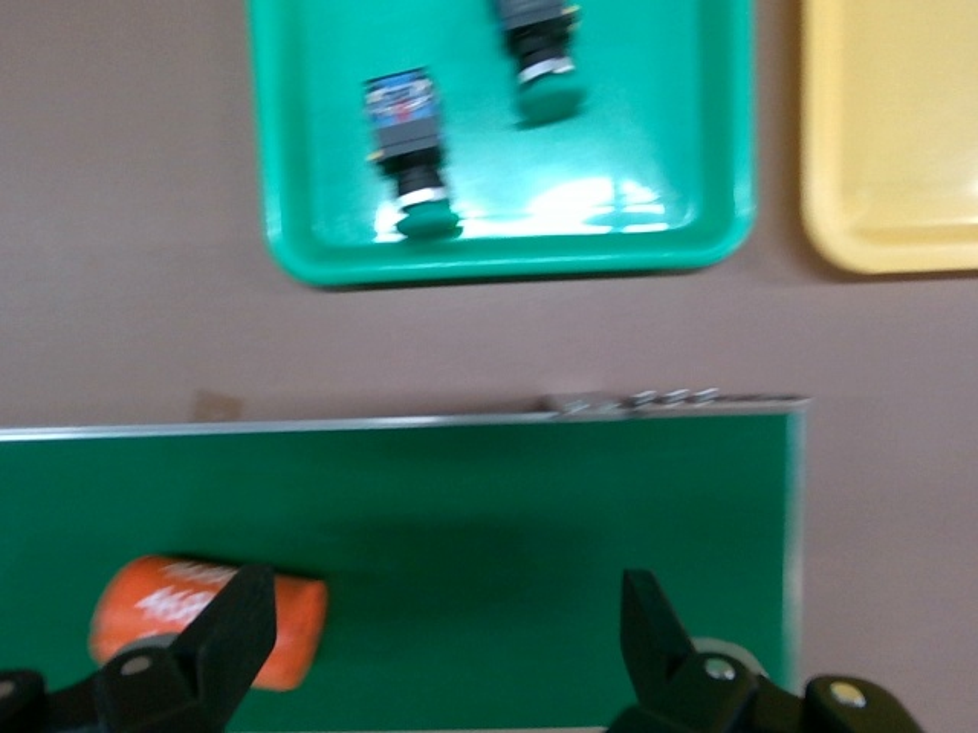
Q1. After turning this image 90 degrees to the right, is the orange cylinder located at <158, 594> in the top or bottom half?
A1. top

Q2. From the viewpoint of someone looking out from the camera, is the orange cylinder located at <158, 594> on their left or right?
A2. left

